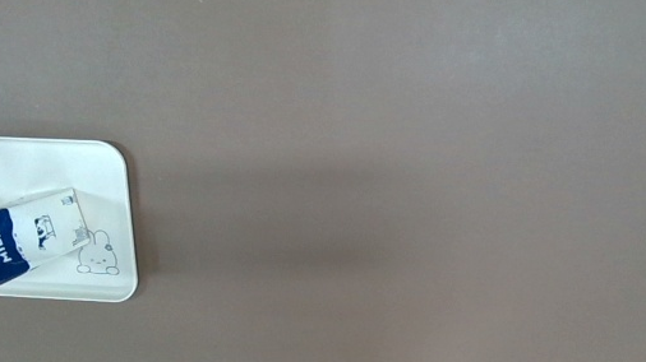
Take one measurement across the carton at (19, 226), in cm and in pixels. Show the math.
True span ~ 7.5 cm
Edge pixels: (12, 203), (34, 267)
Apparent span = sqrt((34 - 12)**2 + (267 - 203)**2) = 68 px
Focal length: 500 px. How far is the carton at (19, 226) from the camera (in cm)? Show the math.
Depth = focal length * true span / apparent span = 500 * 7.5 / 68 = 55.1 cm
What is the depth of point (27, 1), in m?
0.59
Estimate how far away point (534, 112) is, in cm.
58.7
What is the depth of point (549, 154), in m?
0.60
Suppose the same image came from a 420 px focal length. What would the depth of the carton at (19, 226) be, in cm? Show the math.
Depth = focal length * true span / apparent span = 420 * 7.5 / 68 = 46.3 cm
